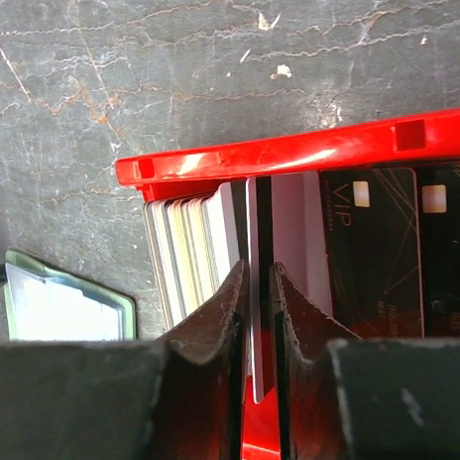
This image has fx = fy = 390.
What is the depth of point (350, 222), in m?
0.161
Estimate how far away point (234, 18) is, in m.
0.193
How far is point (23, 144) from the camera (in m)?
0.305
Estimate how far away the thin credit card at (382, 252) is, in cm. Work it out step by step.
Physical size ≈ 3.8 cm
Edges: (328, 257), (417, 250)
Size in the image = √((417 − 328)² + (257 − 250)²) = 89 px
Distance = focal length × physical size ÷ size in the image = 390 × 3.8 ÷ 89 = 16.7 cm
